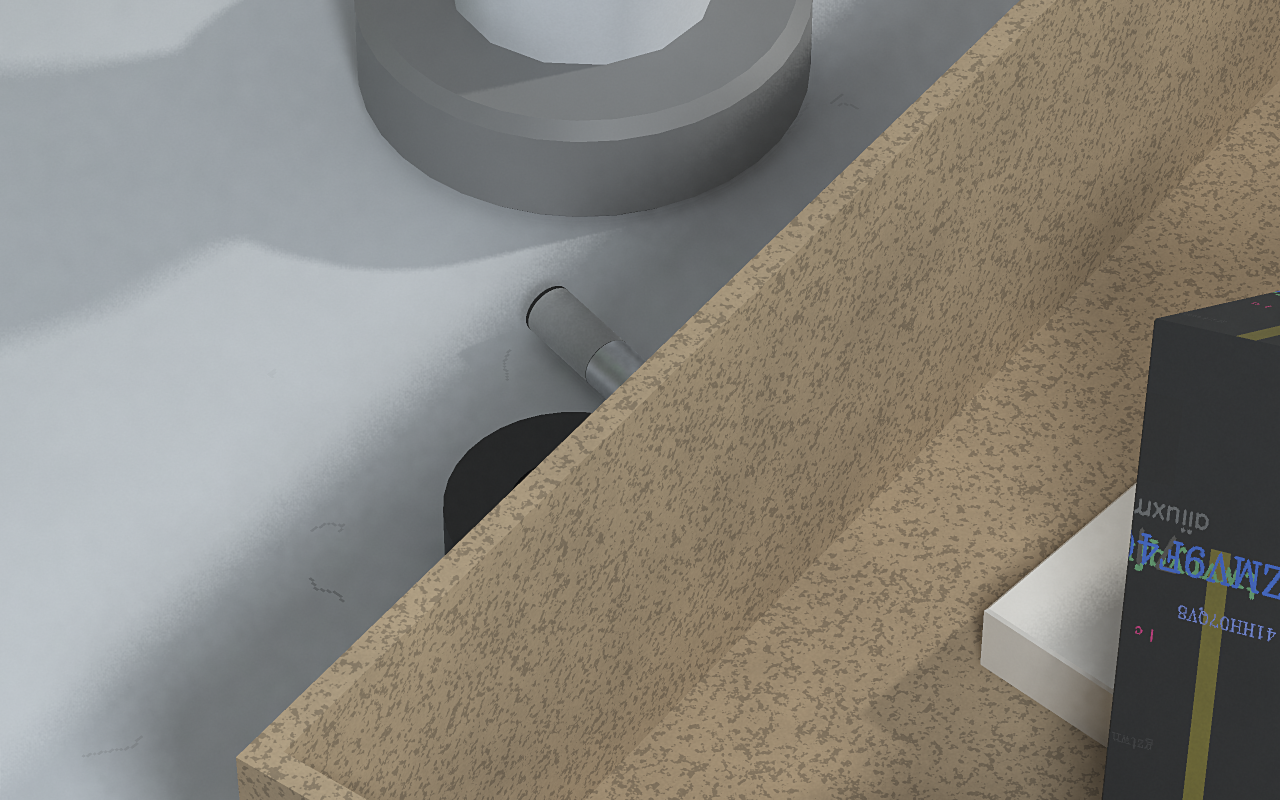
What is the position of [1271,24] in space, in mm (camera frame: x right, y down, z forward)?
(172, -102, 1400)

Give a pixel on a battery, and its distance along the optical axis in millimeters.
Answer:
(582, 340), 1337 millimeters

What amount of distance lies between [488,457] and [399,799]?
16.4 cm

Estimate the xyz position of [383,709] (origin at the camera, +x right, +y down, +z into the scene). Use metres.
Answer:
(-0.056, 0.068, 1.128)

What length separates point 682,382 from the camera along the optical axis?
118.4 cm

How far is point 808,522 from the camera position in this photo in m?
1.281

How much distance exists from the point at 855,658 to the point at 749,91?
182 mm

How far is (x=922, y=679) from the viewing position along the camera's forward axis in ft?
4.160

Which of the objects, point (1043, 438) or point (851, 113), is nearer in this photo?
point (1043, 438)

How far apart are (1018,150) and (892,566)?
109mm

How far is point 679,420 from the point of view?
119.2 cm

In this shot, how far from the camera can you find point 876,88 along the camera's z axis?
1426 mm

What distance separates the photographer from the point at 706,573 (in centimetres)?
124.3

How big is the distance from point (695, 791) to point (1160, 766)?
0.462 feet

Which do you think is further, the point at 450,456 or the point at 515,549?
the point at 450,456

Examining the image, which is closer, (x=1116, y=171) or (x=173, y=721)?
(x=173, y=721)

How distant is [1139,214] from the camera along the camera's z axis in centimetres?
137.9

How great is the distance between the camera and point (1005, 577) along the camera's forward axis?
129.2 cm
